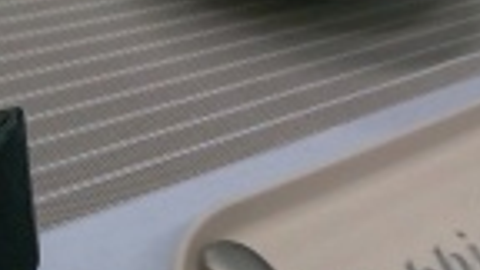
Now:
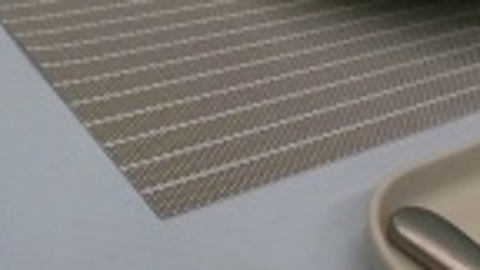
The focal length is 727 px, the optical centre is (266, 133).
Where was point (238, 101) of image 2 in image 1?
[81, 120]
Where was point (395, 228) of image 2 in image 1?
[205, 264]
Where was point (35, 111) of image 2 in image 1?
out of view
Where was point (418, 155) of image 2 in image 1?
[255, 179]
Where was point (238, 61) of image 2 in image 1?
[90, 74]
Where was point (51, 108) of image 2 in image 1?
out of view
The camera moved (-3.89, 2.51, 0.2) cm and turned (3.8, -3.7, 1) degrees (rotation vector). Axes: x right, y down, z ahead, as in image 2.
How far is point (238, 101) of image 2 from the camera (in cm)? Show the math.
In image 1: (81, 120)
Lens distortion: small
Without the rotation = (81, 120) rotated by (-3.8, 3.7, -1) degrees = (130, 171)
Shift in x = 130 - 238 = -108 px
Pixels from centre = 130 - 266 = -136 px
Depth = (focal length × move right - pixels from centre × move ahead) / shift = (727 × (-3.89) - (-136) × 0.2) / (-108) = (-2828.03 - (-27.2)) / (-108) = -2800.83 / (-108) = 25.9 cm
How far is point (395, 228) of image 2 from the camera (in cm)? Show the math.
In image 1: (205, 264)
Lens distortion: small
Without the rotation = (205, 264) rotated by (-3.8, 3.7, -1) degrees = (254, 315)
Shift in x = 254 - 395 = -141 px
Pixels from centre = 254 - 266 = -12 px
Depth = (focal length × move right - pixels from centre × move ahead) / shift = (727 × (-3.89) - (-12) × 0.2) / (-141) = (-2828.03 - (-2.4)) / (-141) = -2825.63 / (-141) = 20.0 cm
